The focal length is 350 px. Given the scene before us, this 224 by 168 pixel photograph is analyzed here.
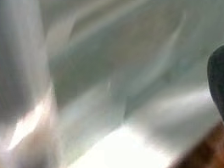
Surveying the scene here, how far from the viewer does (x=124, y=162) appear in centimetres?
45.0

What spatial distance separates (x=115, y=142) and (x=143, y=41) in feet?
0.471

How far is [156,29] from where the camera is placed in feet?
1.340

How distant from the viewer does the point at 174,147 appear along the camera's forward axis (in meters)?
0.473

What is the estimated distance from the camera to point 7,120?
6.40 inches

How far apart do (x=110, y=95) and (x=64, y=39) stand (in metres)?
0.161

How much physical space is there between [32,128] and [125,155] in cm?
29.1

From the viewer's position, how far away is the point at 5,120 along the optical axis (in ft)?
0.531

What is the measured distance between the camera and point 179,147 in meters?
0.475

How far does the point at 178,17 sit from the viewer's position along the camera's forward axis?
1.417 feet

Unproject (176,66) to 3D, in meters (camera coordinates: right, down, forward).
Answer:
(0.099, -0.028, 0.542)

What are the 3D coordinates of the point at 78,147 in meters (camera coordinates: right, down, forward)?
(-0.043, 0.079, 0.443)

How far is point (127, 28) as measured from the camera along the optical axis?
355 mm

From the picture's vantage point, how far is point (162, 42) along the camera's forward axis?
0.448m

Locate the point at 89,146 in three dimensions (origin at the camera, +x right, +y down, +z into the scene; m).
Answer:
(-0.030, 0.079, 0.454)
